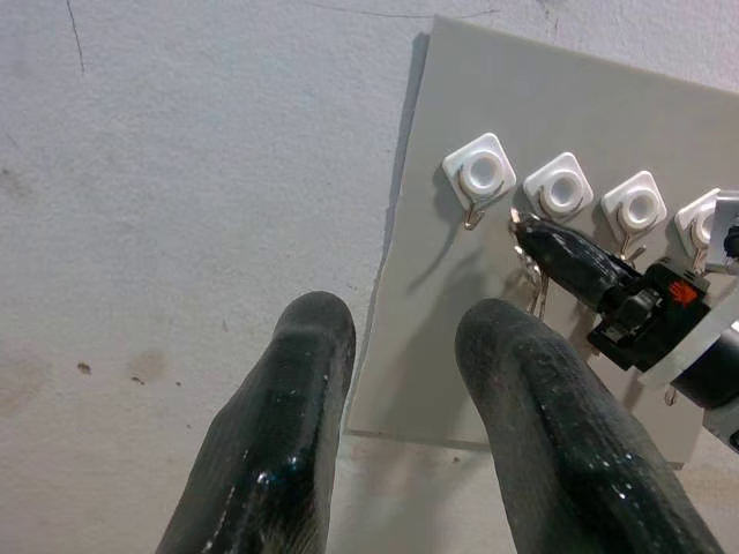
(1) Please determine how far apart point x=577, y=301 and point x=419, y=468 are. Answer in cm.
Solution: 17.7 cm
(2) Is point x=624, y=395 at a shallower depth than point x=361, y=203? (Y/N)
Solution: N
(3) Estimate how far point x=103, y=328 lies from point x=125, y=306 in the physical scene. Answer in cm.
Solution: 2.1 cm
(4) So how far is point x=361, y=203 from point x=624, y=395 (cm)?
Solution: 25.8 cm
